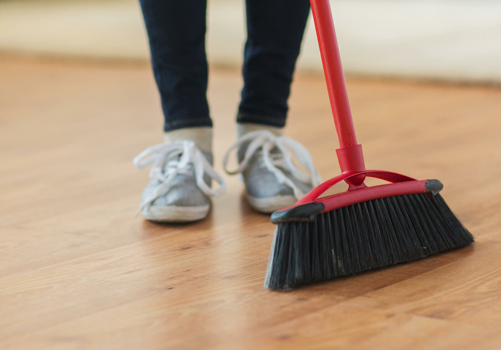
Operator: Which of the gray canvas shoe at 272,170 and the black bristles is the camera farther from?
Robot: The gray canvas shoe.
Operator: The jeans cuff at 260,120 — depth?
Robot: ~1.47 metres.
Operator: I want to know how far the shoe sole at 176,213 is from the camera.
Robot: ~1.34 metres.
Operator: Depth estimate for the white sock at 193,136, please.
Robot: ~1.42 metres.
